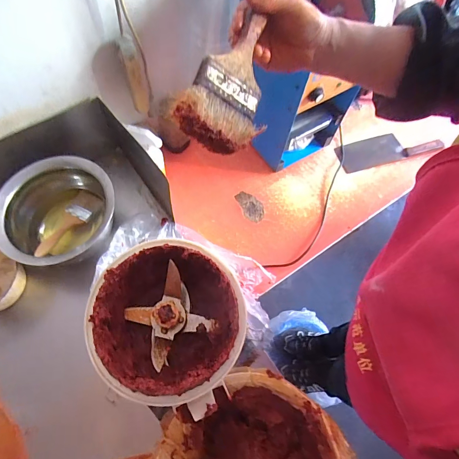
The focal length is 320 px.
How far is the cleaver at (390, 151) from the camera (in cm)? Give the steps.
Opposite edges: (341, 166), (442, 141)
True span ~ 30.7 cm
Apparent span = sqrt((442 - 341)**2 + (166 - 141)**2) = 104 px
Distance from the camera = focal length * true span / apparent span = 320 * 30.7 / 104 = 94.5 cm
